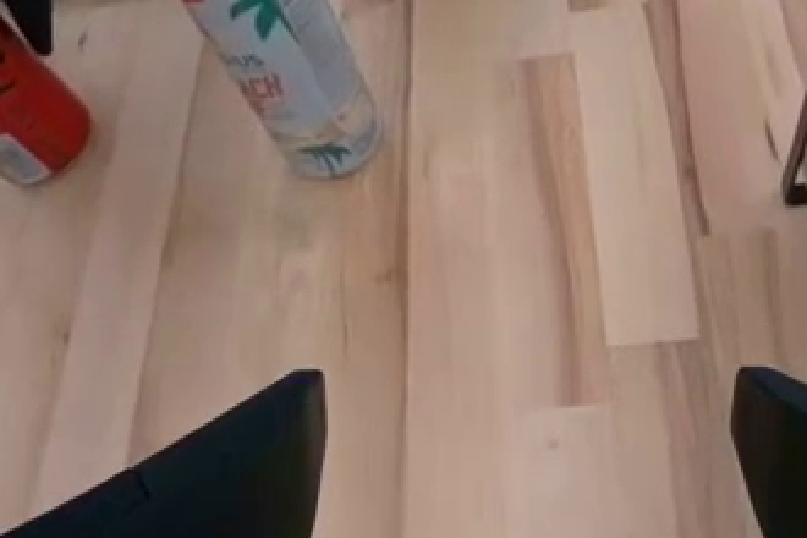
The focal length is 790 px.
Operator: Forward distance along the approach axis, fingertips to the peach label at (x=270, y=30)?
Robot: 25 centimeters.
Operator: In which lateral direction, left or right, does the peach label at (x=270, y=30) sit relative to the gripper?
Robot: Left.
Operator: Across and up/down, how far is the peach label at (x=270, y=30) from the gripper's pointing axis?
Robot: Left 9 centimeters, up 3 centimeters.
